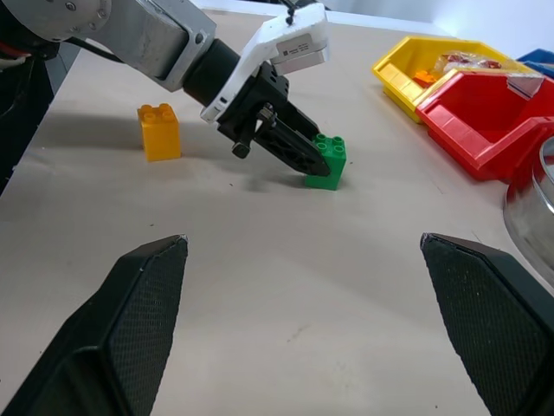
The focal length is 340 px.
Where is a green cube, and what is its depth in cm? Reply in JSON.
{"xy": [331, 147], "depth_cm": 30.0}
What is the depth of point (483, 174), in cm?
35.2
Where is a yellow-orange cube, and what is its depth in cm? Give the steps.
Location: (158, 121)
Edges: (156, 107), (165, 159)
Span in pixels = √((165 − 156)² + (159 − 107)²) = 53 px
Real span ≈ 4.5 cm
Depth = focal length × real span / span in pixels = 340 × 4.5 / 53 = 28.9 cm
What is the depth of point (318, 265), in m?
0.24
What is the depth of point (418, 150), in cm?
38.3
